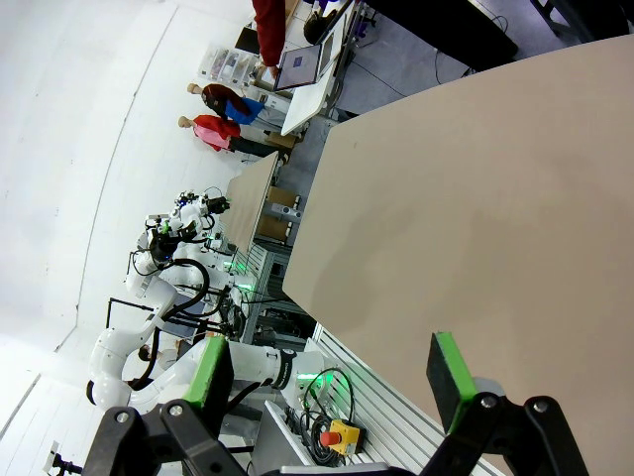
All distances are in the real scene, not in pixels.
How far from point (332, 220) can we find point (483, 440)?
92.0 cm

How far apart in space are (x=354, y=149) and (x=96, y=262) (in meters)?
4.59

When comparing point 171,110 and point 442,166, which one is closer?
point 442,166

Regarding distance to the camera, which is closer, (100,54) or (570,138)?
(570,138)

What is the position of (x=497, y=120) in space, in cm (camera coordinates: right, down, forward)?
(29.5, -20.4, 51.7)

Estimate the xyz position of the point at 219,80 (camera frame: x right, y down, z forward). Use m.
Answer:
(-1.351, -2.236, 4.447)

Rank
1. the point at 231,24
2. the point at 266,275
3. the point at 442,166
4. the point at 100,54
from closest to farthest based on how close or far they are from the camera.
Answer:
the point at 442,166 → the point at 266,275 → the point at 100,54 → the point at 231,24

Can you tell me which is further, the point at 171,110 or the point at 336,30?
the point at 171,110

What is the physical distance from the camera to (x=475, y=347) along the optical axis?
1.498 feet

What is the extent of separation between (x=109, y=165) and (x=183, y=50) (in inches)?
72.99

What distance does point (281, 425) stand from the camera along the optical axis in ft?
3.65

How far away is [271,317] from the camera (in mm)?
2475

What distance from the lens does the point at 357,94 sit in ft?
10.87

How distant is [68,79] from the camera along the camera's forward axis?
11.925 feet

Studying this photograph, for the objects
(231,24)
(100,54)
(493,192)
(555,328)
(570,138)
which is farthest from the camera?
(231,24)

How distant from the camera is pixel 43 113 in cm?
358.1

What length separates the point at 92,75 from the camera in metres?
3.77

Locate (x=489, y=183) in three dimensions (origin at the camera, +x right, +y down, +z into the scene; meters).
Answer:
(0.267, -0.094, 0.511)

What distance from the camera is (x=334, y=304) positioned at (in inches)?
33.92

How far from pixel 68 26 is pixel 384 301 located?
5481mm

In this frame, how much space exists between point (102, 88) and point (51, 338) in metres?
3.46

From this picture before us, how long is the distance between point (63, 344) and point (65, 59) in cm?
388.2

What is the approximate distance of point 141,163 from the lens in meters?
4.31
